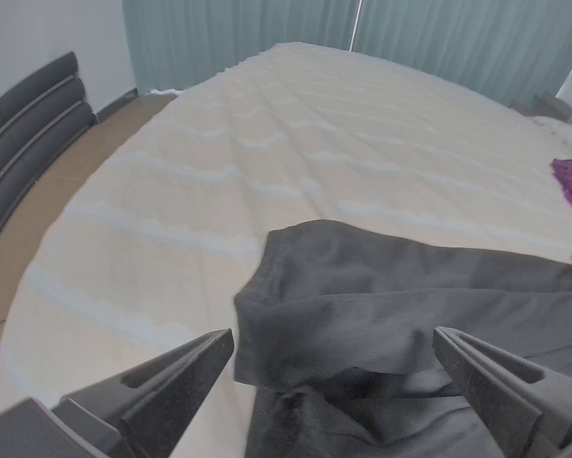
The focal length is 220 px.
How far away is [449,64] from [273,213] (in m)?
1.667

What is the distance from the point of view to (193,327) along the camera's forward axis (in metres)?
0.133

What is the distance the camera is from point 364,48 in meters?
1.038

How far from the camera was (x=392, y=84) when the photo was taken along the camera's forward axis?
1.652ft

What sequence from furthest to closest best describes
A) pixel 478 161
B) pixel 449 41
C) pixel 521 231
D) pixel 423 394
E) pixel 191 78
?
pixel 191 78
pixel 449 41
pixel 478 161
pixel 521 231
pixel 423 394

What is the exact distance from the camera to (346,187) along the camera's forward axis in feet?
0.706

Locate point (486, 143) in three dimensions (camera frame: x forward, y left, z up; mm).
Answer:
(330, -430, 192)

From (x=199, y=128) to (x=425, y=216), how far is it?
0.301m

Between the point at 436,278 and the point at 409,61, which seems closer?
the point at 436,278

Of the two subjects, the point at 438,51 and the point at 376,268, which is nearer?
the point at 376,268

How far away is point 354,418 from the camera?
89 mm

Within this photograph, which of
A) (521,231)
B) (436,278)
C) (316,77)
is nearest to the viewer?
(436,278)

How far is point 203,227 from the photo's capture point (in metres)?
0.183

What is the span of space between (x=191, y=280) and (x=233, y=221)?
0.194ft

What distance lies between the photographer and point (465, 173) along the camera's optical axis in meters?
0.244

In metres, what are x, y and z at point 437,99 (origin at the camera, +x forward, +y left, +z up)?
(0.485, -0.432, 0.393)

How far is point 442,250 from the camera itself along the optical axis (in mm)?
159

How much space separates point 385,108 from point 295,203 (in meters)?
0.327

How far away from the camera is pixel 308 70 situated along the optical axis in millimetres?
509

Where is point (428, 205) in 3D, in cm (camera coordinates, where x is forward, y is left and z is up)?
(20.1, -15.2, 2.5)

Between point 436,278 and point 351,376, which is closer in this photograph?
point 351,376

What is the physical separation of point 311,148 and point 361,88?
1.080ft

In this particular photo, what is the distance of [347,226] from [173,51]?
1.955m
